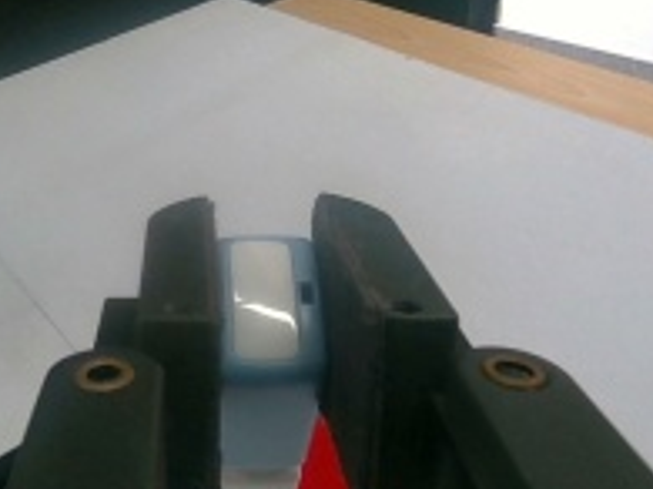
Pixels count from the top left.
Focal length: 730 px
Can you tell how far the spot at [383, 480] is from the camera? A rough figure will do.
8 cm
please estimate depth for the spot at [611, 1]
A rough figure will do.
163 cm
I need the actual distance from the spot at [383, 480] to the spot at [393, 192], not the on-screen one. A rough figure will do.
30 cm
Report the depth value at the spot at [621, 182]. A rough figure will do.
37 cm
Say the depth of the spot at [440, 363]. A rough figure will do.
7 cm
Next, the distance between the spot at [540, 65] and the spot at [611, 1]. A rough figure will do.
125 cm
